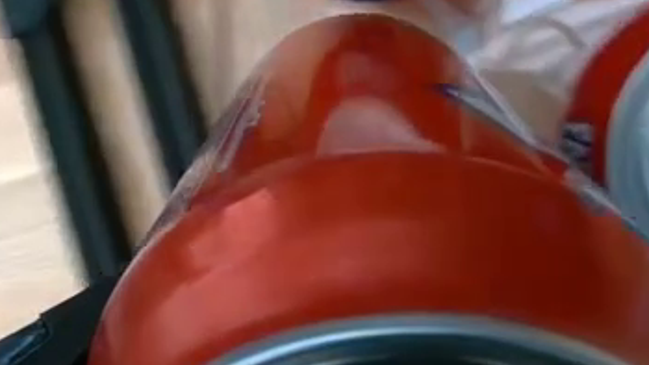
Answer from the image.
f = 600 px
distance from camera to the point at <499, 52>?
It's about 239 millimeters away.

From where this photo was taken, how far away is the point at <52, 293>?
It's roughly 295 millimeters from the lens.

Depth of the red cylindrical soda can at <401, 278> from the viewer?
Maybe 55 millimeters.

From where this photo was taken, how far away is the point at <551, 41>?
I'd say 233 millimeters.

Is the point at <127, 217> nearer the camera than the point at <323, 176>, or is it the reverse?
The point at <323, 176> is nearer.

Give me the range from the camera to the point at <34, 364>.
The point at <34, 364> sits about 62 millimeters away.

